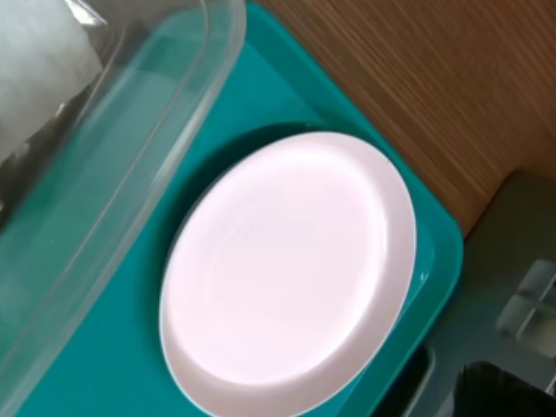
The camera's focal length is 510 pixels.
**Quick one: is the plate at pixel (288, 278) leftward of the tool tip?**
Nope

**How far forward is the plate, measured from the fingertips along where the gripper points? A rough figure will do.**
20 cm

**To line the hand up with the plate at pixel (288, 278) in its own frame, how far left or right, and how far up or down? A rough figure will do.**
Right by 5 cm / down by 11 cm

